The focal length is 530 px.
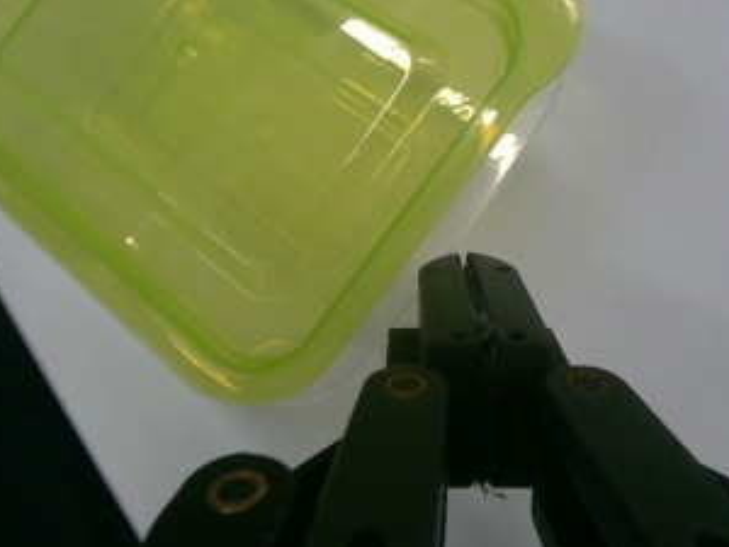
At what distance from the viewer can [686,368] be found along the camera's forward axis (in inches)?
4.95

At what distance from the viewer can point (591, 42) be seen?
147 mm

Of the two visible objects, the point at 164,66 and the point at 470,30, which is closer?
the point at 470,30

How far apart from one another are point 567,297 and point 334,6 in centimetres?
11.6

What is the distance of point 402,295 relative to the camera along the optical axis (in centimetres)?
14.1

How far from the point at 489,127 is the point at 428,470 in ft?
0.380

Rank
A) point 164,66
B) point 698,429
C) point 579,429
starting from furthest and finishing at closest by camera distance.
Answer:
point 164,66 → point 698,429 → point 579,429

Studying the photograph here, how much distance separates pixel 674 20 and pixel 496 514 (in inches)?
5.70

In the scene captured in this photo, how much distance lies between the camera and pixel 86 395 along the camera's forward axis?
174mm

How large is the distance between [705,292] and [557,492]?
9.0 centimetres

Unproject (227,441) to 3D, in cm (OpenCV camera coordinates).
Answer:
(-4.0, 4.9, 15.9)

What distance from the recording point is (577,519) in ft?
0.203

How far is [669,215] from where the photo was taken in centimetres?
13.3

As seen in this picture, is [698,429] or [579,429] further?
[698,429]

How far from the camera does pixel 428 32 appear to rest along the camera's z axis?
162 millimetres

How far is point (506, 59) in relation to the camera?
0.154m

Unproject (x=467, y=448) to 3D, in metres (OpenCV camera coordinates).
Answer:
(0.015, 0.026, 0.076)

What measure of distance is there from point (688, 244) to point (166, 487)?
16.3 centimetres

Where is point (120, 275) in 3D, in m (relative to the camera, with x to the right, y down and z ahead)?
(-0.065, 0.001, 0.148)

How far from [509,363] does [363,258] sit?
0.074m

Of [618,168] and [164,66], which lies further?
[164,66]

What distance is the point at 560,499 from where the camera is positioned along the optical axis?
6.7 centimetres

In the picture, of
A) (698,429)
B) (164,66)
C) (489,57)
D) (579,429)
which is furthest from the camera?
(164,66)
